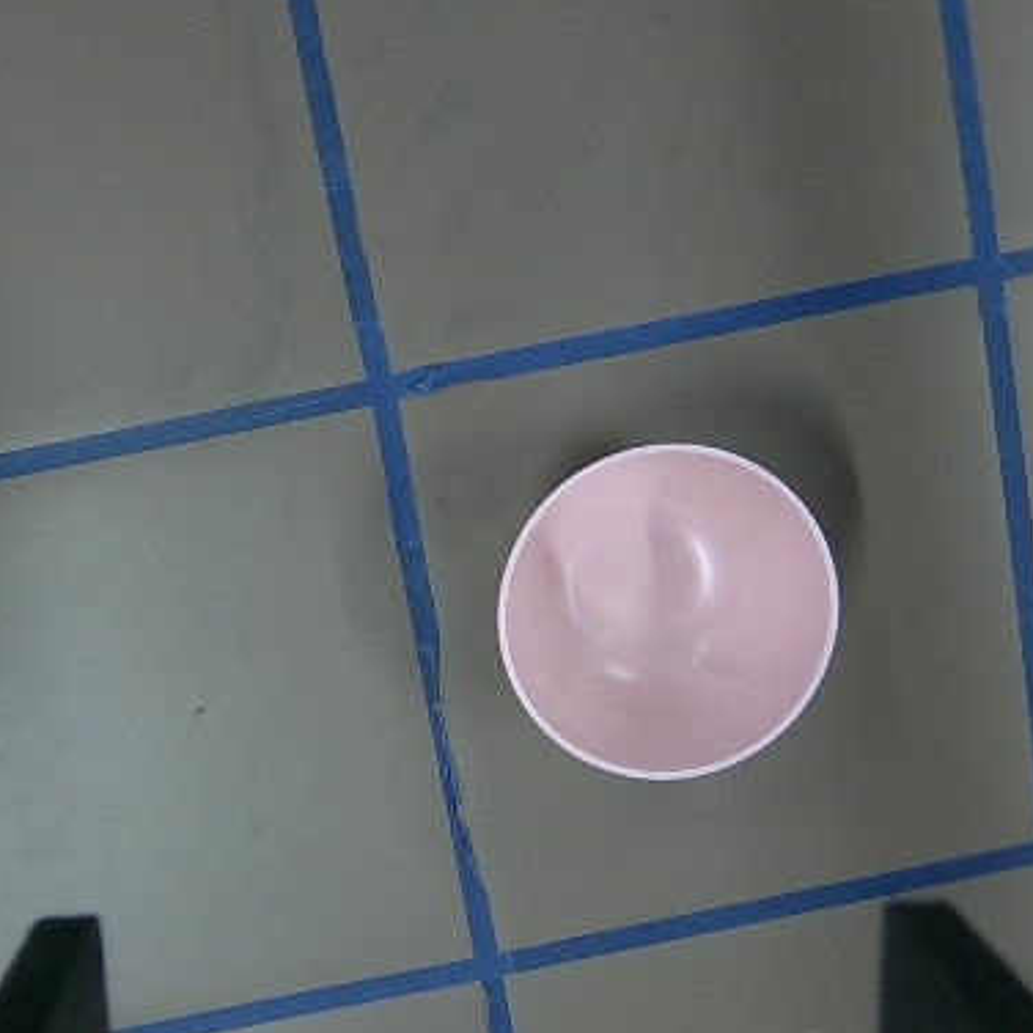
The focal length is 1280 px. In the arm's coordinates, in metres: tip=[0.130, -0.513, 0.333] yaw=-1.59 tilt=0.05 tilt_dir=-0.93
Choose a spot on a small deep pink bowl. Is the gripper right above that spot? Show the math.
Small deep pink bowl: pixel (668, 586)
Going straight down, the gripper lands at: (392, 570)
Error right in the picture ≈ 0.106 m
Error up in the picture ≈ -0.008 m
Picture right, in the arm's axes = (cos(yaw), sin(yaw)) = (cos(-1.59), sin(-1.59)) = (-0.019, -1.000)
Picture up, in the arm's axes = (-sin(yaw), cos(yaw)) = (1.000, -0.019)
Move = error right · picture right + error up · picture up = 0.106 · (-0.019, -1.000) + (-0.008) · (1.000, -0.019) = (-0.010, -0.106) m
Target = tip + move = (0.130, -0.513) + (-0.010, -0.106) = (0.120, -0.619) m
Distance to move = √((-0.010)² + (-0.106)²) = 0.106 m
Lined up (within 0.02 m)? 0.106 ≥ 0.02, so no
